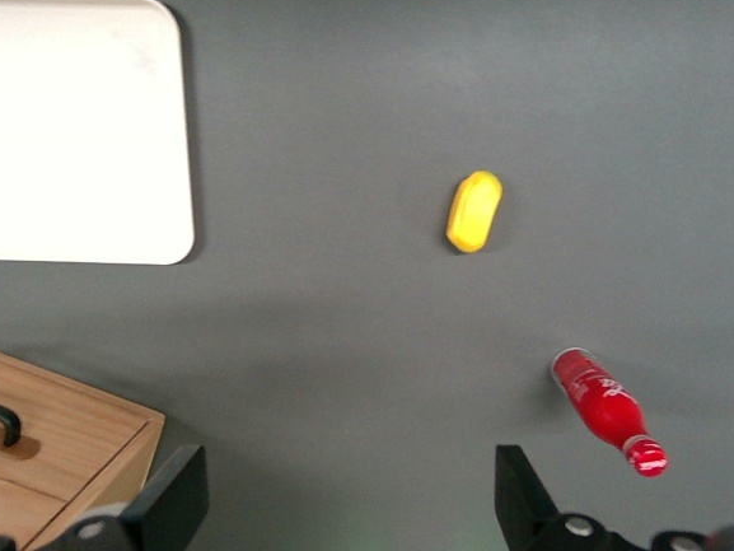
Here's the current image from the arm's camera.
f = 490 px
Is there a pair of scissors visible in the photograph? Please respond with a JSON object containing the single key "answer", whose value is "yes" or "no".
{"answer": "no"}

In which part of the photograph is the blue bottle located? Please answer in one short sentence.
The bottle is red rather than blue, and it is located in the lower right part of the photograph.

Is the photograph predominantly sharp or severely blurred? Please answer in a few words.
Predominantly sharp.

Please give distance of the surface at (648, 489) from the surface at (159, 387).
Roughly 618 mm.

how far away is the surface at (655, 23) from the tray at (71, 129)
Roughly 602 mm.

